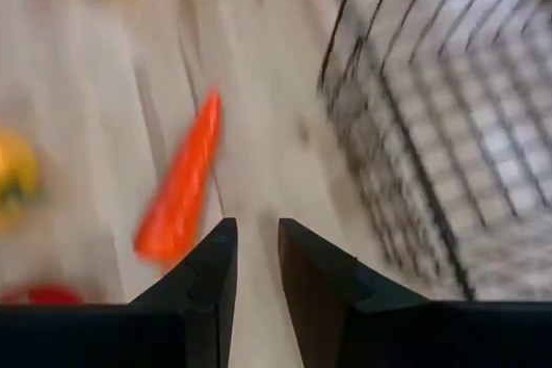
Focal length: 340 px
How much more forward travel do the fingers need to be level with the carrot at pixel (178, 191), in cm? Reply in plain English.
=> The forward offset of the carrot at pixel (178, 191) from the gripper's fingertips along the gripper's axis is 12.6 cm.
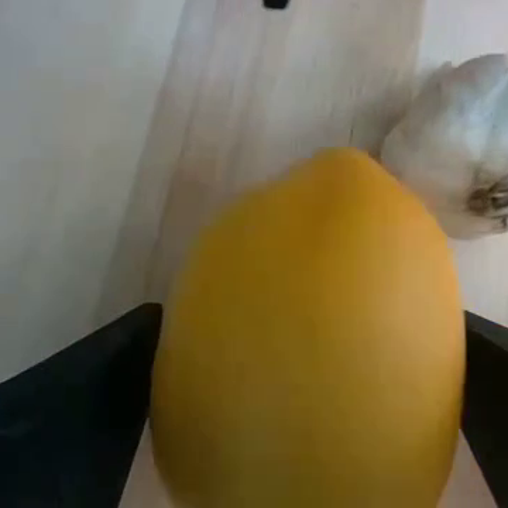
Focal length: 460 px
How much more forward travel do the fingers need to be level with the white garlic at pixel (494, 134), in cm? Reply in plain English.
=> The forward offset of the white garlic at pixel (494, 134) from the gripper's fingertips along the gripper's axis is 0.5 cm.
